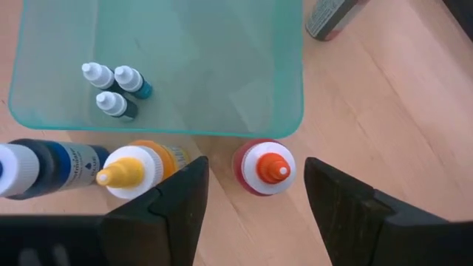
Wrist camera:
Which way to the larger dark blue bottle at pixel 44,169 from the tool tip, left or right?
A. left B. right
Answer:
A.
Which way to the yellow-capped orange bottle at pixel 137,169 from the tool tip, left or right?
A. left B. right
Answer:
A.
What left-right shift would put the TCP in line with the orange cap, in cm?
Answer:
Right: 0.4cm
